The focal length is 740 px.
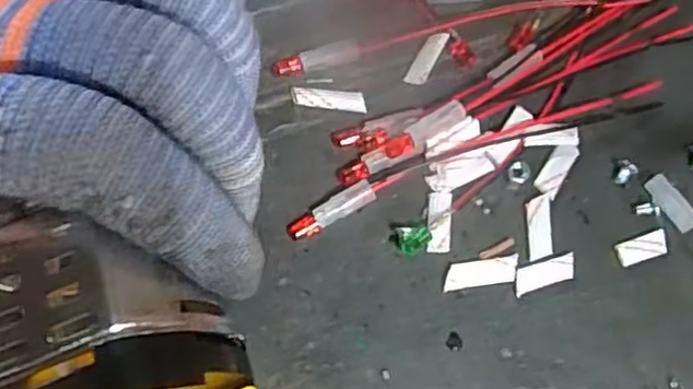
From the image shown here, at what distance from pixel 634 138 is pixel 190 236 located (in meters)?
0.152

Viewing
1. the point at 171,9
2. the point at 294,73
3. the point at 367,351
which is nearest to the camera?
the point at 171,9

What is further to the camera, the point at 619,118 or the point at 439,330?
the point at 619,118

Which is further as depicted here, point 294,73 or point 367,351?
point 294,73

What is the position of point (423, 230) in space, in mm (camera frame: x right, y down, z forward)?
(22, 10, 213)

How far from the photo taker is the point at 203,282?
0.154 m

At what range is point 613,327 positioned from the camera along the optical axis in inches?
8.33

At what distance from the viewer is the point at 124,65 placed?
0.481 ft

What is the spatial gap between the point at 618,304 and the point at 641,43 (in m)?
0.089

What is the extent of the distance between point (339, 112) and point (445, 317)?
0.071 metres

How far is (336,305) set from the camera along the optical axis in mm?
209

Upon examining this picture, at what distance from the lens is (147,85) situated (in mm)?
148

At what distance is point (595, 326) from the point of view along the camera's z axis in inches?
8.32

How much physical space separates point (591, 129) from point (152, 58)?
14.4 cm

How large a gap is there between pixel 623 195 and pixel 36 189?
16.7 cm

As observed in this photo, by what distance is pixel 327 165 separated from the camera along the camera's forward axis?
0.225m

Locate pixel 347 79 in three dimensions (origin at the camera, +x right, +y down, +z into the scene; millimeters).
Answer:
(0, -37, 235)

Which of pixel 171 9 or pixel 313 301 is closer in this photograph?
pixel 171 9

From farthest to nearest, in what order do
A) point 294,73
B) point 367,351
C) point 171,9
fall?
point 294,73
point 367,351
point 171,9

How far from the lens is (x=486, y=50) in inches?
9.51

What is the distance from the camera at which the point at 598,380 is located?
20.7 cm

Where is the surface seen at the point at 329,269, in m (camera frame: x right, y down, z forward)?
(-0.005, 0.022, 0.213)

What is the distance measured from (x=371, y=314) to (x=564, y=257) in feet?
0.194
